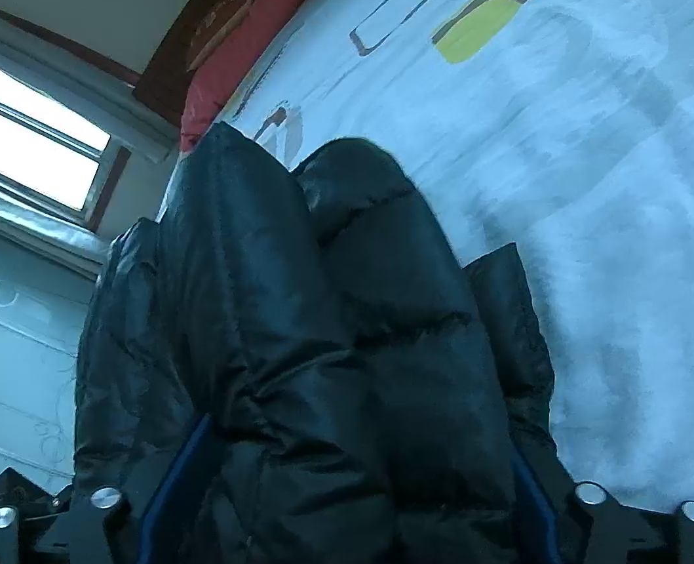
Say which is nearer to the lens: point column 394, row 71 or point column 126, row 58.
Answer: point column 394, row 71
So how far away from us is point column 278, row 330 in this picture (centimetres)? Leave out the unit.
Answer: 9.9
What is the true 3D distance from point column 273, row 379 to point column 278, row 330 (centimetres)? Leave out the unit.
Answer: 1.2
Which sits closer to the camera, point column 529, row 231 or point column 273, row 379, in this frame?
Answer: point column 273, row 379
